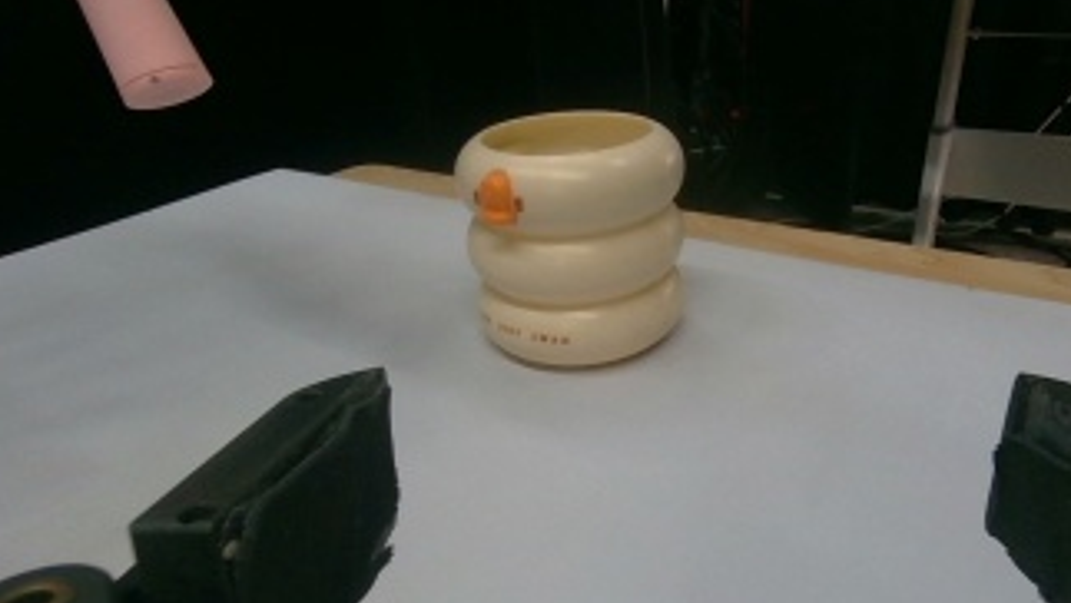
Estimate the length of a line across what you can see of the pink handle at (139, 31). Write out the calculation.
Actual size ≈ 2.8 cm
Endpoints: (100, 50), (172, 17)
Size in pixels = √((172 − 100)² + (50 − 17)²) = 79 px
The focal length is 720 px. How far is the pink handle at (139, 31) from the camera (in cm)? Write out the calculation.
Depth = focal length × actual size / size in pixels = 720 × 2.8 / 79 = 25.5 cm
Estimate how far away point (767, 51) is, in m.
1.875
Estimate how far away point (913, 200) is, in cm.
201.4
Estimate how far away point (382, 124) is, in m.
1.160
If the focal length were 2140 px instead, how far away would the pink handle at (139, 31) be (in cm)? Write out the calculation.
Depth = focal length × actual size / size in pixels = 2140 × 2.8 / 79 = 75.8 cm
